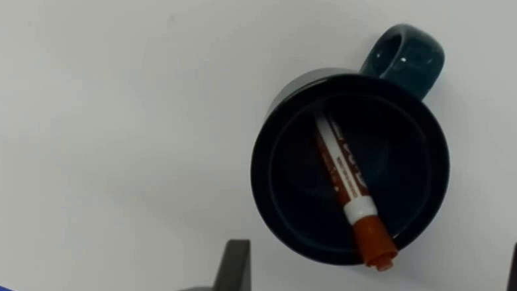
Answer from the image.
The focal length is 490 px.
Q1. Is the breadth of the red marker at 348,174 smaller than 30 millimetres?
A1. yes

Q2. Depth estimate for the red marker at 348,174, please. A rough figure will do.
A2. 269 millimetres

